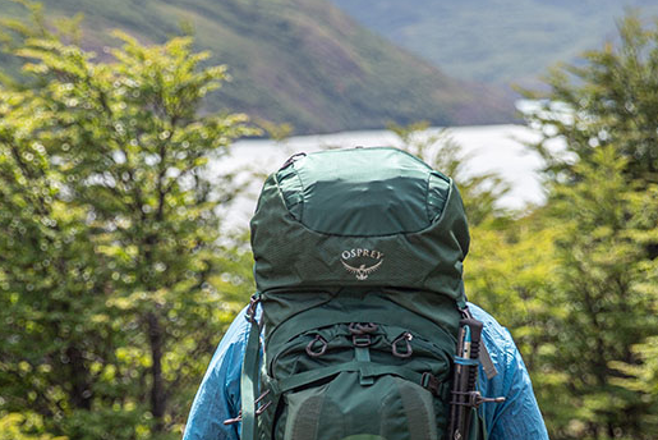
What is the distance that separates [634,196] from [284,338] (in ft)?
43.6

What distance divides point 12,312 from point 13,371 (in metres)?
0.97

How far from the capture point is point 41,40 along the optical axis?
11126mm

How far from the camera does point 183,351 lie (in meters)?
11.3

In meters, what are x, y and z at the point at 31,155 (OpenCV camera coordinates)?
(-3.66, -0.78, 10.57)

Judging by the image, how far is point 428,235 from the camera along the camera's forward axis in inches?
78.7

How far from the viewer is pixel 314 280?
1.99 metres

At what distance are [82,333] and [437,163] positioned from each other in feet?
29.4

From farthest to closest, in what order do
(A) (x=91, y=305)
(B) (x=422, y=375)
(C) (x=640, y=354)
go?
(C) (x=640, y=354) → (A) (x=91, y=305) → (B) (x=422, y=375)

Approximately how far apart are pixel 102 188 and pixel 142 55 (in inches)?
68.6

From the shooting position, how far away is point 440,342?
77.6 inches

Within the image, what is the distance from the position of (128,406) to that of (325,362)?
9.25 metres

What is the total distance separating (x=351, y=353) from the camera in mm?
1955

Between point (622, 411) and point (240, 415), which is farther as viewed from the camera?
point (622, 411)

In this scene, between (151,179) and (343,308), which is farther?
(151,179)

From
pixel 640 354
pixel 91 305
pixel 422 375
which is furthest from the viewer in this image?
pixel 640 354

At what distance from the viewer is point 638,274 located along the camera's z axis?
46.4 feet

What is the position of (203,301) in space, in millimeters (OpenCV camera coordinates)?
(-1511, 984, 10267)

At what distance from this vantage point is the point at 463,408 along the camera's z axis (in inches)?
76.1

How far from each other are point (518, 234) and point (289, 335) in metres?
15.6

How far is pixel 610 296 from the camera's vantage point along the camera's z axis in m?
14.4

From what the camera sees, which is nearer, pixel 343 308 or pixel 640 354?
pixel 343 308

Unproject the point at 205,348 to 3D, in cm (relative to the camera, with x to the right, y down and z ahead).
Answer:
(-169, 176, 1158)
